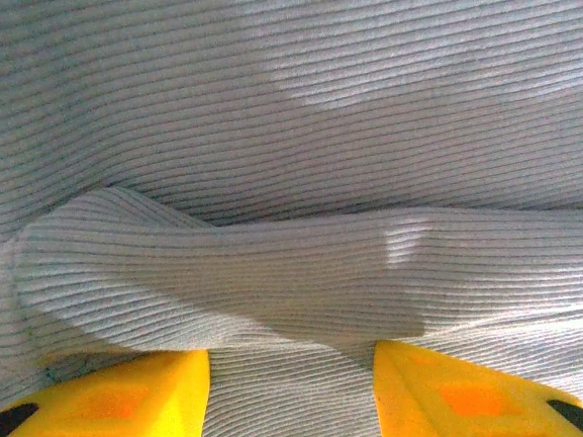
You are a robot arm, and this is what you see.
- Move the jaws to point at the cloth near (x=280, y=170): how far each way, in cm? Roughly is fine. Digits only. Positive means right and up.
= [0, 5]
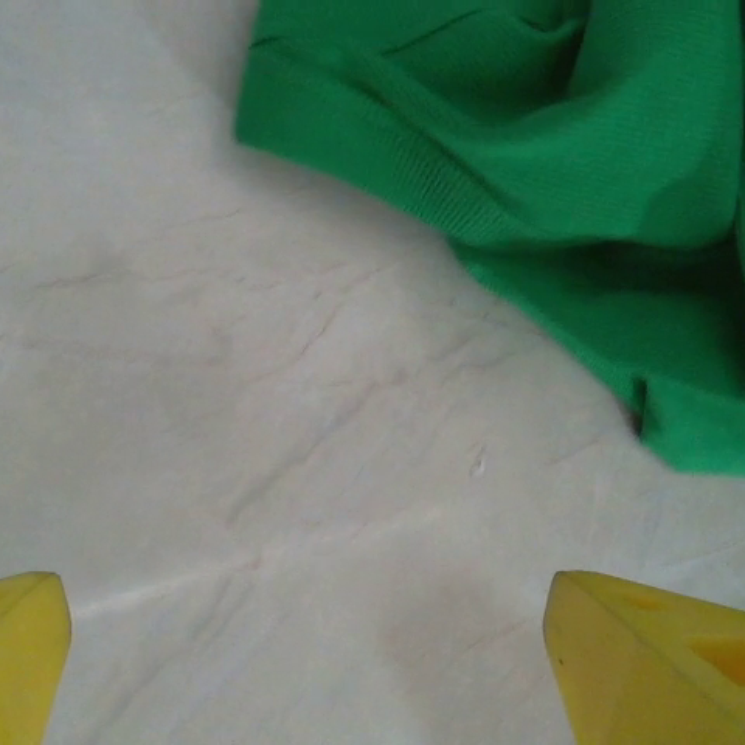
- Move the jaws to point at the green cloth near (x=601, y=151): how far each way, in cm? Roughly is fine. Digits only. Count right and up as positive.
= [7, 6]
